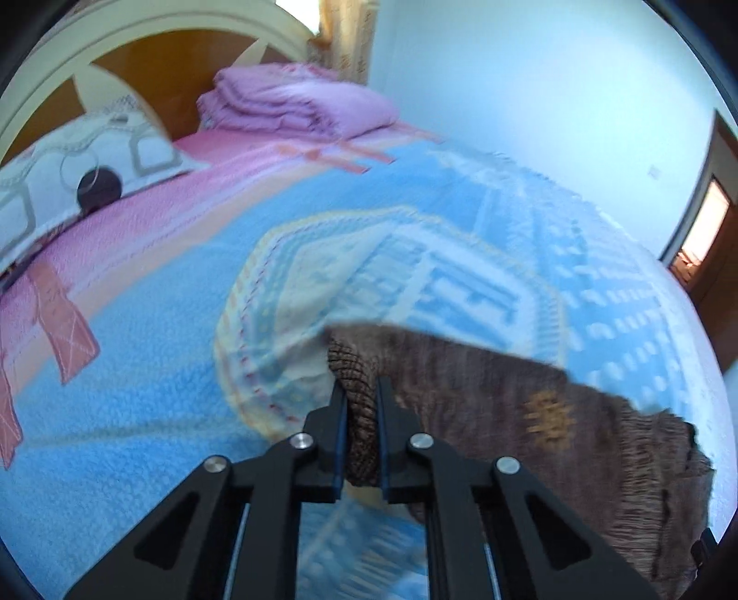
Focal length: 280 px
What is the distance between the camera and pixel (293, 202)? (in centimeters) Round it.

That's 33 cm.

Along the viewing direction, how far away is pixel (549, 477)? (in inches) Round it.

It's about 5 in away.

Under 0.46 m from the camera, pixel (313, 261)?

Yes

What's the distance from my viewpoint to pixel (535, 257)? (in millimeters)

Somewhere near 343 mm.

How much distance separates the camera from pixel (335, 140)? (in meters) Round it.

Roughly 0.55 m from the viewpoint.

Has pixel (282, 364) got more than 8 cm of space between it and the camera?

Yes

